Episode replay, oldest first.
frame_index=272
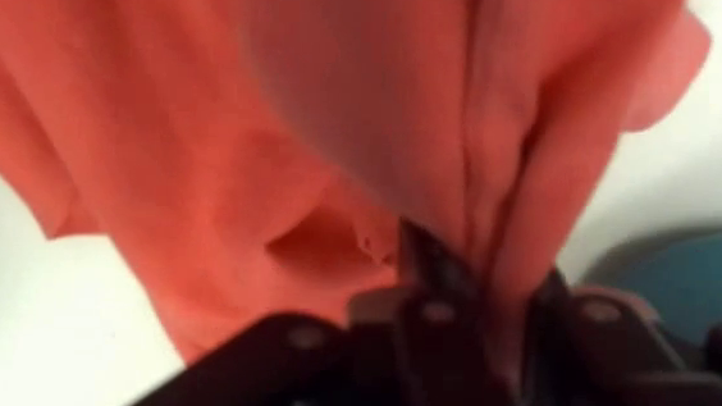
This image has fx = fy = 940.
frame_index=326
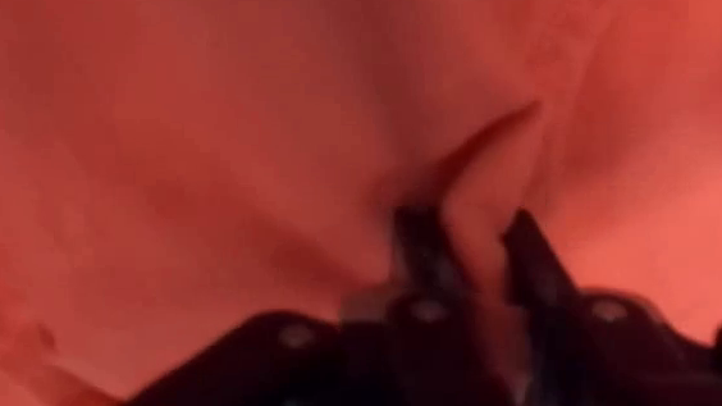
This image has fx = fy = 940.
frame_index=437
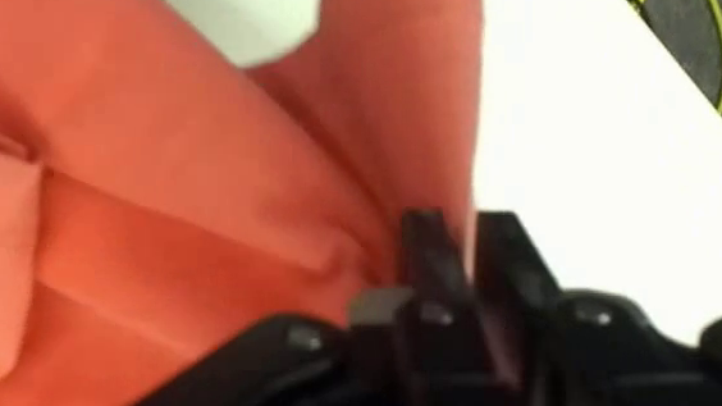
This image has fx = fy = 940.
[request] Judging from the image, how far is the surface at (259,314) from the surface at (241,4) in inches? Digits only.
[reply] 5.3
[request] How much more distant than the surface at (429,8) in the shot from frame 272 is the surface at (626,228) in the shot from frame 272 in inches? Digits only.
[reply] 5.6
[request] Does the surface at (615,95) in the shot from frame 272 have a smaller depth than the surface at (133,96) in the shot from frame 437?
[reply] Yes.
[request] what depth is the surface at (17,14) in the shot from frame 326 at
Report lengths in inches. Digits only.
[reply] 6.2
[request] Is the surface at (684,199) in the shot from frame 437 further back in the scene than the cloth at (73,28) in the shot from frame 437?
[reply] Yes.
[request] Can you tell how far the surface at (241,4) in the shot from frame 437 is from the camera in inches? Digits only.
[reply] 11.7
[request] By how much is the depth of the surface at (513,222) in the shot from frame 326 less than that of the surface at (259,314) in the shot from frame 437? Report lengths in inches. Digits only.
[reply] 1.3
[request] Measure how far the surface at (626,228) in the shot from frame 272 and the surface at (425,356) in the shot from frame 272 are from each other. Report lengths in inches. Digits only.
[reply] 7.3
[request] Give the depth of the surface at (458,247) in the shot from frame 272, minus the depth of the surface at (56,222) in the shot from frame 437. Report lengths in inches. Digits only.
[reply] -2.9
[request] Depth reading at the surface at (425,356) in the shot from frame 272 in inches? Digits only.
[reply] 4.5
